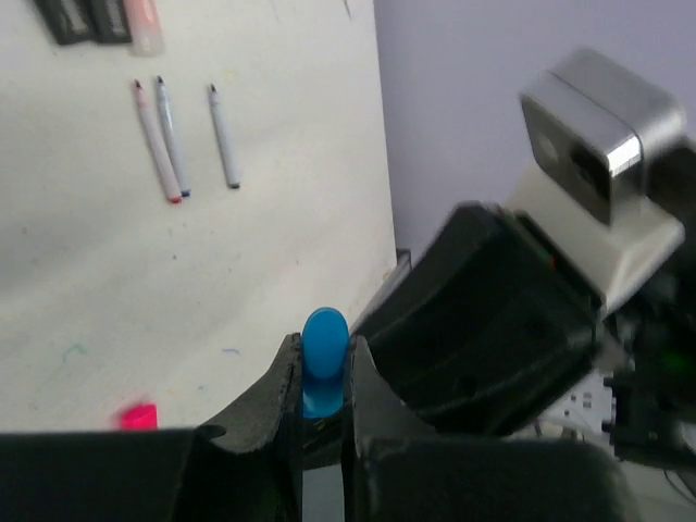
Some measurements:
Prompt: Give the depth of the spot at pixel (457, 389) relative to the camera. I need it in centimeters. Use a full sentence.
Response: The depth of the spot at pixel (457, 389) is 14.7 centimeters.

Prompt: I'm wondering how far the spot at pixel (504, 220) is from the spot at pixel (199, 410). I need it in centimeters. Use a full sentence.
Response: The spot at pixel (199, 410) and the spot at pixel (504, 220) sit about 32.4 centimeters from each other.

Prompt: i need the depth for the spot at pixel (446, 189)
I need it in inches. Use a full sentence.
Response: In this image, the depth of the spot at pixel (446, 189) is roughly 29.8 inches.

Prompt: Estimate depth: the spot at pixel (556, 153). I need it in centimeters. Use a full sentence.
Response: Measured from the camera, the spot at pixel (556, 153) is 13.7 centimeters away.

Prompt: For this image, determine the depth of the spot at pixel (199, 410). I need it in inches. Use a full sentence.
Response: The z-distance from the camera to the spot at pixel (199, 410) is 14.7 inches.

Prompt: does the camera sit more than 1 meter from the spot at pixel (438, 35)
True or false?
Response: False.

